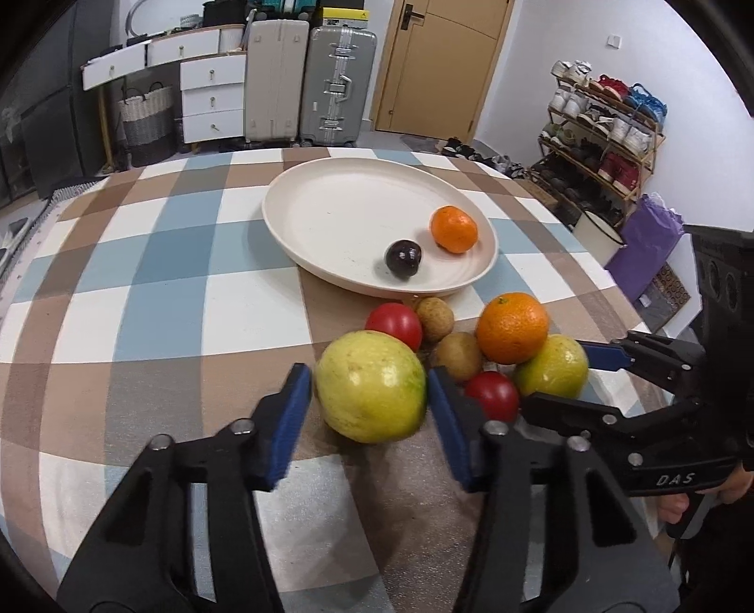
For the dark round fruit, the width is 3.0 cm.
